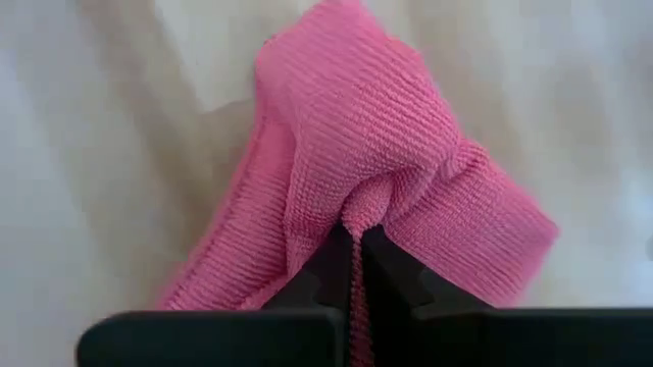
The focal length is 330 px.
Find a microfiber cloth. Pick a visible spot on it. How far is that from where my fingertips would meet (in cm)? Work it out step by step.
Where the fingertips would meet: at (357, 240), depth ≈ 10.9 cm
Microfiber cloth: at (361, 158), depth ≈ 9.7 cm
Forward = object depth − fingertip depth = 9.7 − 10.9 = -1.2 cm
Right of the fingertips ≈ 0.0 cm
Down from the fingertips ≈ -2.6 cm
Straight-line distance = √(forward² + right² + down²) = √((-1.2)² + 0.0² + (-2.6)²) = 2.9 cm
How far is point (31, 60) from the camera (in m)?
0.10
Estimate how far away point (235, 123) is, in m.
0.11
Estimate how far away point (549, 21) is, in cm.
14.4
